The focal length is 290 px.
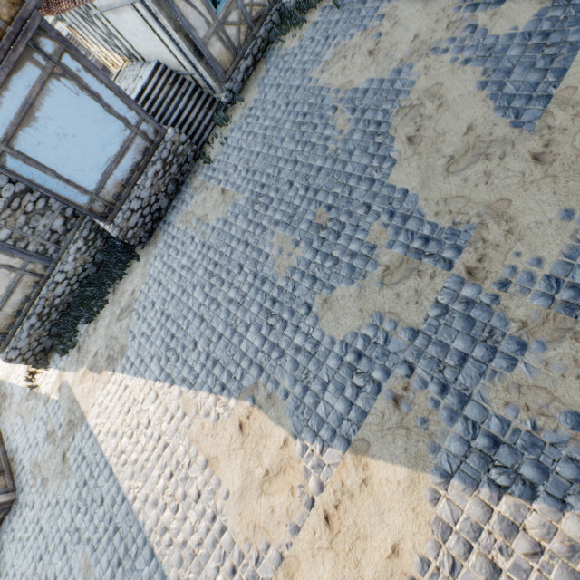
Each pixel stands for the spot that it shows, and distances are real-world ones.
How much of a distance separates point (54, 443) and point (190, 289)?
18.9 feet

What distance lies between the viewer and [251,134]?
7.76 metres

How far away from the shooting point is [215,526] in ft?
16.5

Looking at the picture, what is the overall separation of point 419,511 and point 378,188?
5.11m

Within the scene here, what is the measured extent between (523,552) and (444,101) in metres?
6.76

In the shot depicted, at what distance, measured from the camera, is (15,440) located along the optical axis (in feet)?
28.7

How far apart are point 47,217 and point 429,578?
1106cm

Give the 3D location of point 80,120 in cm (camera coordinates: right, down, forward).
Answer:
(-471, -382, 651)

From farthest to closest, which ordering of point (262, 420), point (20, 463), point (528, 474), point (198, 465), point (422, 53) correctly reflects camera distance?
point (20, 463)
point (422, 53)
point (198, 465)
point (262, 420)
point (528, 474)

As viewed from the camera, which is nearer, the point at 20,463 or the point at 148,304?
the point at 148,304

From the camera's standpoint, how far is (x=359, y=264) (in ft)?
17.1

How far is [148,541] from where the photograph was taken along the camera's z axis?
5574 millimetres

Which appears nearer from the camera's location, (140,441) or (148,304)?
(140,441)

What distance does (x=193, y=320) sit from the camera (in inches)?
265

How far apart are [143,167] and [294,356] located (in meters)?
6.57

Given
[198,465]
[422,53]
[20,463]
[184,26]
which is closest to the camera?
[198,465]

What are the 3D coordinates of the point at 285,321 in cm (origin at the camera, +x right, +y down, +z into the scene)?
(-10, 60, 558)

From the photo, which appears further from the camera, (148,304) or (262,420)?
(148,304)

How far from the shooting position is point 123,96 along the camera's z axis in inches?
271

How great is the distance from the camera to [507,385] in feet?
12.3

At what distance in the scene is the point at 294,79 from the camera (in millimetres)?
7598

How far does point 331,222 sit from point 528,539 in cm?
519

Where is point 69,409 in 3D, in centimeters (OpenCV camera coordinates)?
(-607, 328, 797)
